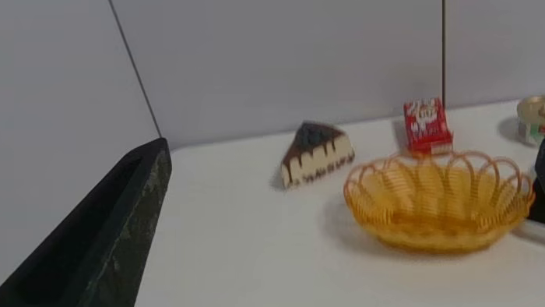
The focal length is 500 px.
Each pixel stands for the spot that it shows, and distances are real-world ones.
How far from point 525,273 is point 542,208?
73 millimetres

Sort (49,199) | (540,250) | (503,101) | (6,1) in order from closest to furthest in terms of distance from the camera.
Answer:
(540,250)
(6,1)
(49,199)
(503,101)

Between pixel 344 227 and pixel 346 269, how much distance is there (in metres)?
0.058

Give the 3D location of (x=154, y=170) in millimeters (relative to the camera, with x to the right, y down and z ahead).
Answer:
(-26, 4, 113)

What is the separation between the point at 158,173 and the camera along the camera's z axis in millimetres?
116

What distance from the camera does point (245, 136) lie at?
0.732 metres

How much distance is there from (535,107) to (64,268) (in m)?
0.615

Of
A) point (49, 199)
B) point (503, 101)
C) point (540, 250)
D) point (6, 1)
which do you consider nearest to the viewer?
point (540, 250)

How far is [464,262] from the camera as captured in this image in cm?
46.7

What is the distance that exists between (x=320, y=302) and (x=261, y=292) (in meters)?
0.061

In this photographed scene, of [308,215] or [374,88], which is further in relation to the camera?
[374,88]

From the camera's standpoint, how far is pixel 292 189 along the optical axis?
0.609 m

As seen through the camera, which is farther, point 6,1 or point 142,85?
point 142,85

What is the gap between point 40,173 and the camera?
23.32 inches

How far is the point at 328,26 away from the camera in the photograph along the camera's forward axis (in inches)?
24.84

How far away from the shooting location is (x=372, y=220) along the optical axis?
0.487 meters

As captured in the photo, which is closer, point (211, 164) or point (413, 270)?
point (413, 270)

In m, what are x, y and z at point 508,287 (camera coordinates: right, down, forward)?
(0.214, 0.120, 0.434)

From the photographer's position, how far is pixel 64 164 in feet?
2.030

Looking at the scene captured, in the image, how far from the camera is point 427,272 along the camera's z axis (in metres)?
0.466

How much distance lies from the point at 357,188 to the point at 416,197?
2.49 inches

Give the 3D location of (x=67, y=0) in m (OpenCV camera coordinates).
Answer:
(-0.229, -0.172, 0.586)

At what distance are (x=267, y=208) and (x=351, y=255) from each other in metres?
0.130
